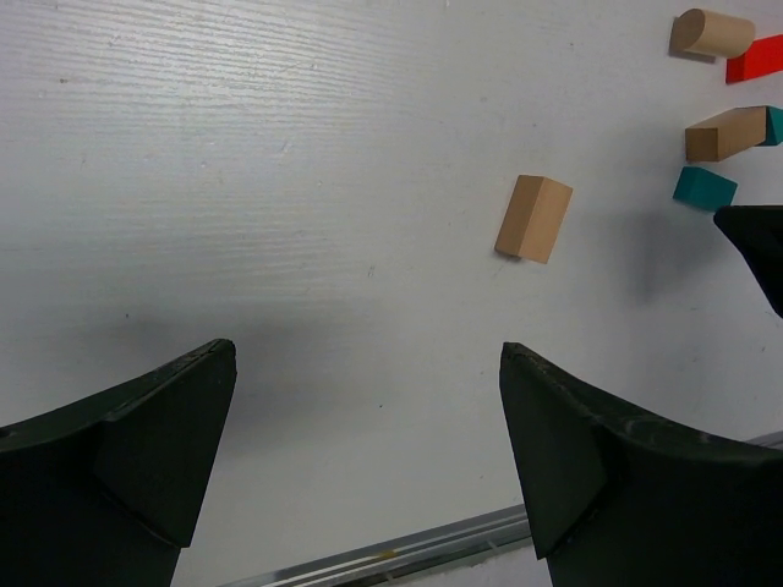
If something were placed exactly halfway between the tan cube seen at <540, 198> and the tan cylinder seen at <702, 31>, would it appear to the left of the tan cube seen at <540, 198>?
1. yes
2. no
2
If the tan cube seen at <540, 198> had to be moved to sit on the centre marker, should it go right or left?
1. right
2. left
2
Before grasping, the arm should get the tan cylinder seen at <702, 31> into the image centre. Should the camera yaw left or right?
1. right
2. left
1
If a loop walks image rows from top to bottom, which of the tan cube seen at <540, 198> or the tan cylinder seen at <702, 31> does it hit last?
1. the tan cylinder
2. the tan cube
2
